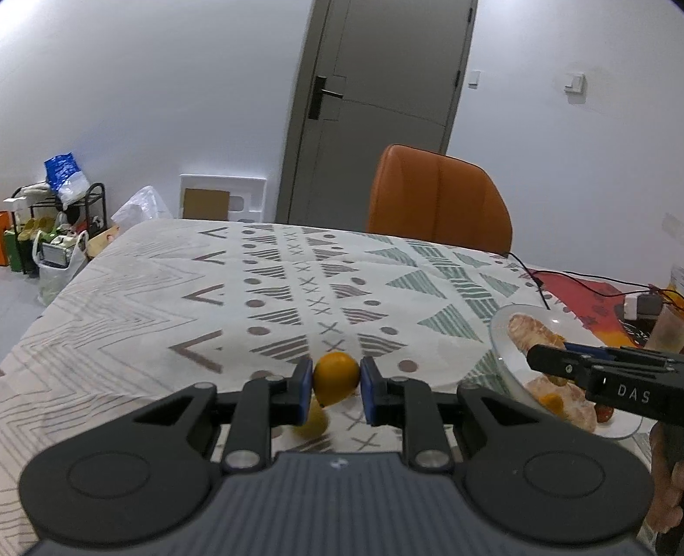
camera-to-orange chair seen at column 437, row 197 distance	83.0cm
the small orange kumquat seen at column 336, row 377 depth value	13.1cm
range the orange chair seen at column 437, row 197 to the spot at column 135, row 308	76.9cm
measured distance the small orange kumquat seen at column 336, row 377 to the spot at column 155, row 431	8.2cm
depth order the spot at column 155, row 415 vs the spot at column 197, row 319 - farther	the spot at column 197, row 319
